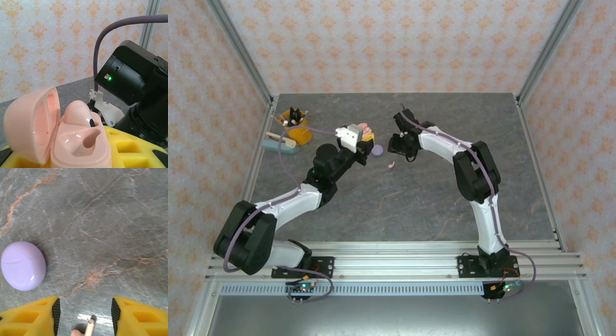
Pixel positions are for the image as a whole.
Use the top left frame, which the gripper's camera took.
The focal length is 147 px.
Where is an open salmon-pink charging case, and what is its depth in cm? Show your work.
Location: (75, 138)
Edges: (4, 127), (103, 127)
Size in pixels = 103 - 4 = 99 px
True size ≈ 4.2 cm
Distance from the camera = focal length * true size / size in pixels = 147 * 4.2 / 99 = 6.2 cm
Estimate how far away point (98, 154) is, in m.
0.05
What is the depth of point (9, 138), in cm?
5.0
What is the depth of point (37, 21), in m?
0.45
